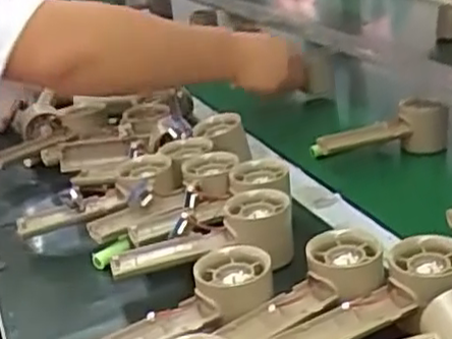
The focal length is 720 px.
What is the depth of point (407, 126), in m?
0.810
